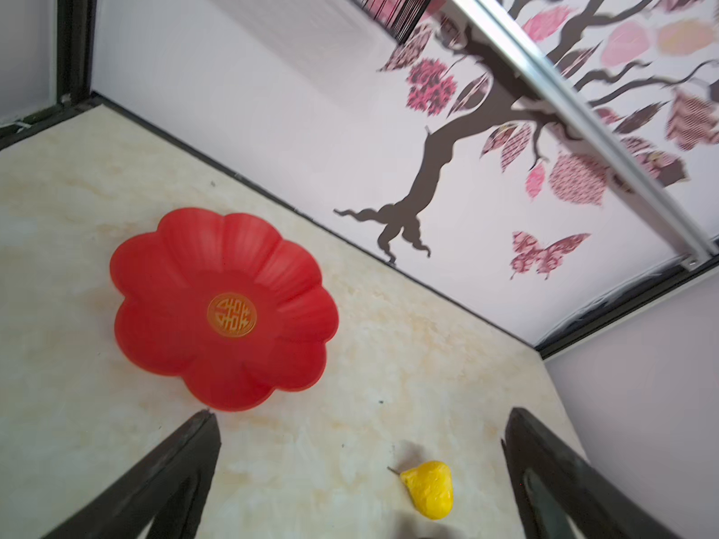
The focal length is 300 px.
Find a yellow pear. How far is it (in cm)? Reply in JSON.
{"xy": [429, 489], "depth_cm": 35.0}
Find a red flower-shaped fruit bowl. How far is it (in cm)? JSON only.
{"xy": [220, 307], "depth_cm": 38.3}
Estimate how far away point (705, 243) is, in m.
0.634
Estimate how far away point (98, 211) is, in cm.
36.4
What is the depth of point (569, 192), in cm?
61.8
